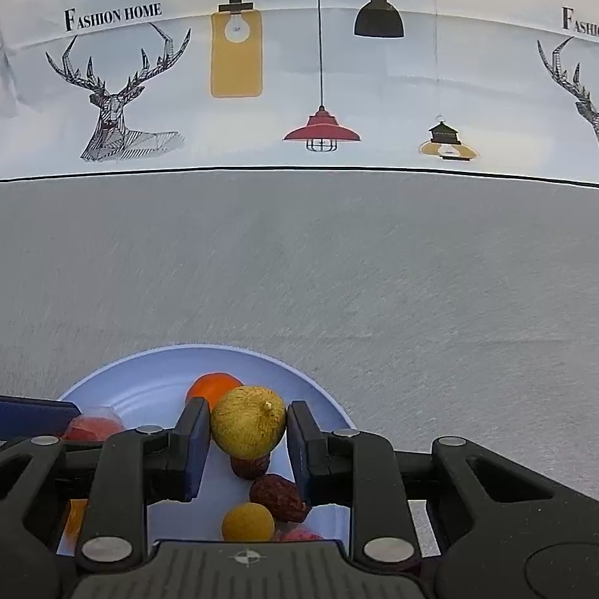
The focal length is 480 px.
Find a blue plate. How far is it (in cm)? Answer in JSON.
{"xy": [148, 385], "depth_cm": 28.9}
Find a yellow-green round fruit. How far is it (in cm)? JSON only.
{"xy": [247, 419], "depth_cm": 13.4}
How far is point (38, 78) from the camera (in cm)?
55.0
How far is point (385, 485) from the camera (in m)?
0.077
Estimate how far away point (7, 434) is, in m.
0.177
